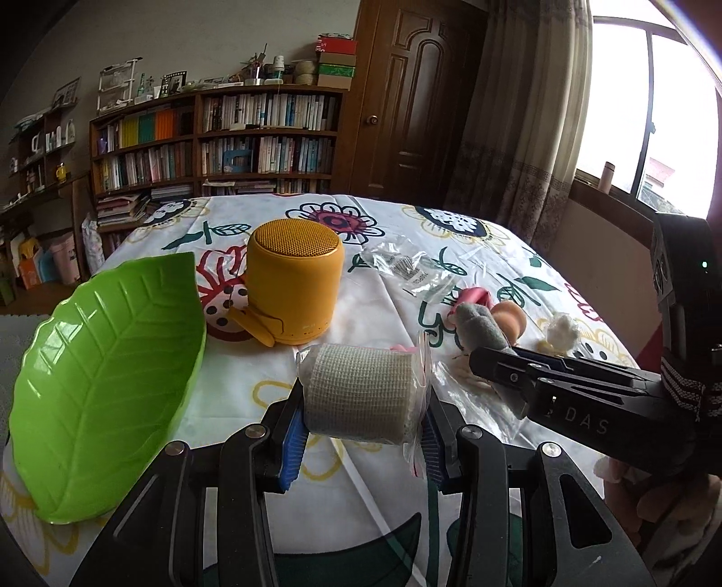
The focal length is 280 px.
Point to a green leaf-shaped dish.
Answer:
(99, 375)

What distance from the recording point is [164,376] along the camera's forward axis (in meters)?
0.163

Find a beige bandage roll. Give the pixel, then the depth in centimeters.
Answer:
(361, 393), 9.2 centimeters

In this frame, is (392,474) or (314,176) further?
(314,176)

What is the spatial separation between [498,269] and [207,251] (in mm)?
412

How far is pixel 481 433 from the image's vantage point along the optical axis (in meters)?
0.074

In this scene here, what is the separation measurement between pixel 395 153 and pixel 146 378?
73.07 inches

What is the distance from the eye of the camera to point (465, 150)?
145.4 centimetres

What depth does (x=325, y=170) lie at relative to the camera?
145.5 cm

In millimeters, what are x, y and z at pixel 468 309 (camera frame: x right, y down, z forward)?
(73, 3, 180)

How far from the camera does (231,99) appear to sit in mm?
1070

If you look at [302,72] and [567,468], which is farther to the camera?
[302,72]

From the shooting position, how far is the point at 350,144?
1507mm

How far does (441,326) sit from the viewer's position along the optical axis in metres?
0.266

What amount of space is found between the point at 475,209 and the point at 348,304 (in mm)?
1566

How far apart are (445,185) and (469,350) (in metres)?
1.893

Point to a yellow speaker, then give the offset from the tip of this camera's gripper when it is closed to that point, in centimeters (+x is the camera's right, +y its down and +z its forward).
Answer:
(293, 285), offset (-4.3, -4.8, 4.3)

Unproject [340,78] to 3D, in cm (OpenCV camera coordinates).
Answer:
(-11.9, -122.7, 112.6)

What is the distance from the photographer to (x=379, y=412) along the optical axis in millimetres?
90
